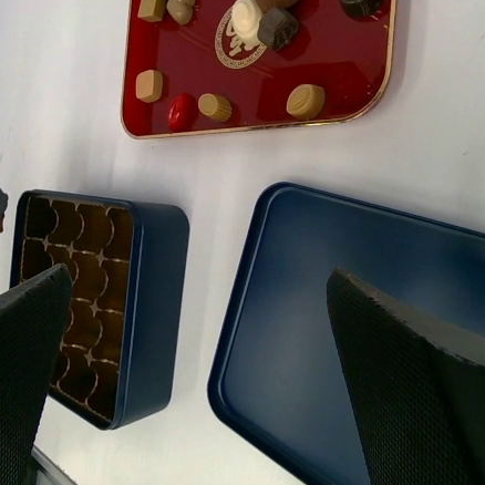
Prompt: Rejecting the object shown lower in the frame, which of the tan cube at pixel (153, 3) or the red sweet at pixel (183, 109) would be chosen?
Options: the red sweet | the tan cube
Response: the tan cube

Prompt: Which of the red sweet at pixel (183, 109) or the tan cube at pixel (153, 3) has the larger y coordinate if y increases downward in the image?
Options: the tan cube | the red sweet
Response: the red sweet

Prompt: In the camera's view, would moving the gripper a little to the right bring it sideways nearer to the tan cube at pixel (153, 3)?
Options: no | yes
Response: no

